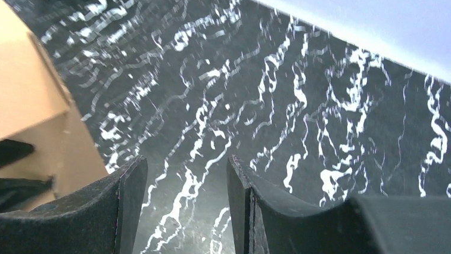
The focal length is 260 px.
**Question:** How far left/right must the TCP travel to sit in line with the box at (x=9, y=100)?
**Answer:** Left 11.7 cm.

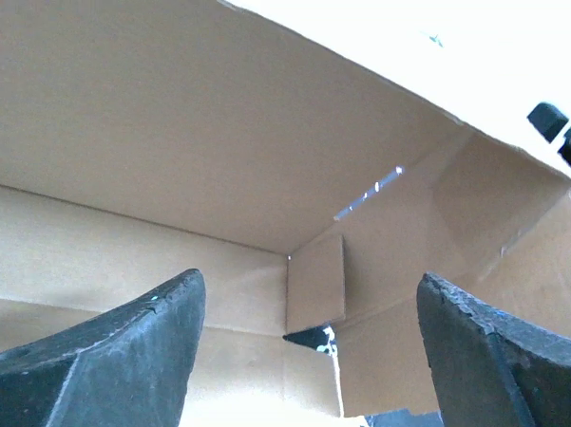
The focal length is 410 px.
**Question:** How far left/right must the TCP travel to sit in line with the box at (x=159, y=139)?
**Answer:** Left 7.1 cm.

